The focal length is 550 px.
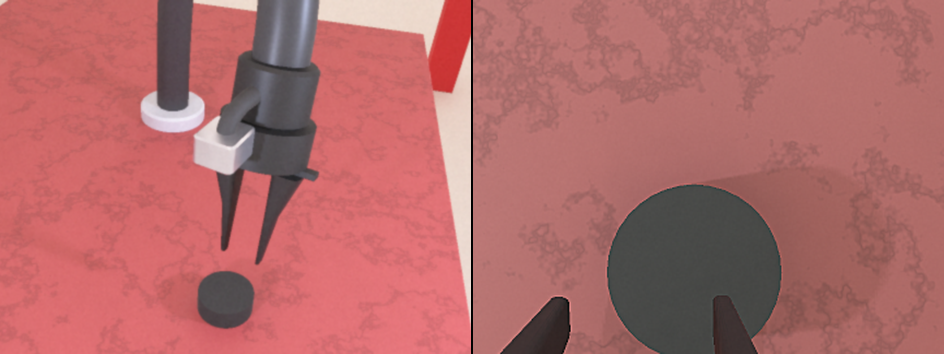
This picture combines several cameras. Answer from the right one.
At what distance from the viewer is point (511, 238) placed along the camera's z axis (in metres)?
0.189

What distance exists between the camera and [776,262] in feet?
0.559

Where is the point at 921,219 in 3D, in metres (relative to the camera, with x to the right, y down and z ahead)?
(0.074, 0.015, 0.193)

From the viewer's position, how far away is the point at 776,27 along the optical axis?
0.632 ft

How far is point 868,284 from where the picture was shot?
19.3 cm

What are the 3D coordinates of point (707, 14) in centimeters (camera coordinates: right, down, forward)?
(0.0, -5.8, 19.2)

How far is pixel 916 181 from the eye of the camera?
0.194m

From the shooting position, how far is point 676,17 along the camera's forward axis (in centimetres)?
19.1

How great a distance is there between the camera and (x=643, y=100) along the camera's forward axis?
0.626 feet

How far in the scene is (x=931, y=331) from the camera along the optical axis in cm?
19.3

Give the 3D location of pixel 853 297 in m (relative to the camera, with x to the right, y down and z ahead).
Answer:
(0.050, 0.041, 0.192)

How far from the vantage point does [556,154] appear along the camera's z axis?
0.189 meters
